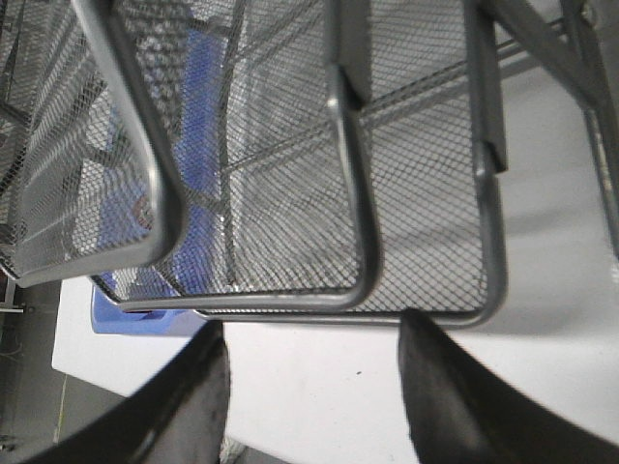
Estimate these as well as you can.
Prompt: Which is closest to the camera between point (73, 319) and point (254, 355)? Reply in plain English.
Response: Point (254, 355), by the look of it.

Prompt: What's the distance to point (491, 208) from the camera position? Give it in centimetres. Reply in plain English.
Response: I'd estimate 14.6 centimeters.

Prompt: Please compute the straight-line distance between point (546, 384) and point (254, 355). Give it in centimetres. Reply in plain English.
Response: I'd say 21.1 centimeters.

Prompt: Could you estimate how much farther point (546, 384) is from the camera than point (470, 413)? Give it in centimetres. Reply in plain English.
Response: Around 11.9 centimeters deeper.

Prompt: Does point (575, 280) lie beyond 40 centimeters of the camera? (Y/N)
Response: N

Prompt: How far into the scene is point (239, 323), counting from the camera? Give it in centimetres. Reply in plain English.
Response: About 37.3 centimeters from the camera.

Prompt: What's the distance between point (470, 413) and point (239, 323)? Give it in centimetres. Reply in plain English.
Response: Roughly 31.6 centimeters in a straight line.

